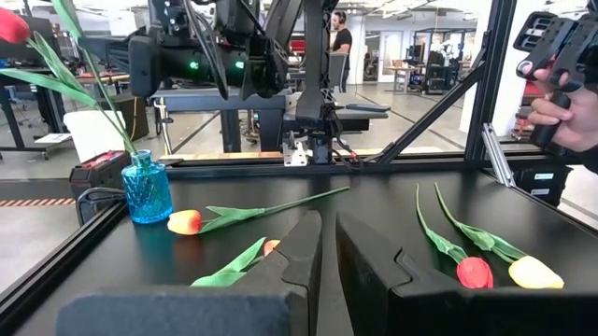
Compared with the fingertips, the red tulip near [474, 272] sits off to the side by 0.17 m to the right.
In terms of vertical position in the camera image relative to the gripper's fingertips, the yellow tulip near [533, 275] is further down.
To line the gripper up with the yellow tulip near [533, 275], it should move 0.23 m to the right and 0.16 m down.
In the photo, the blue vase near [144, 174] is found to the left of the gripper.
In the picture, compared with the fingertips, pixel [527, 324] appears lower.
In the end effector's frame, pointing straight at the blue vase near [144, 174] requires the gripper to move down.
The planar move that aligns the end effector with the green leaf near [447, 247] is 0.17 m to the right and 0.16 m down.
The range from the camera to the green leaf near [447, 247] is 0.36 m.
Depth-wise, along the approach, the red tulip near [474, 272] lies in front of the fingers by 0.17 m.
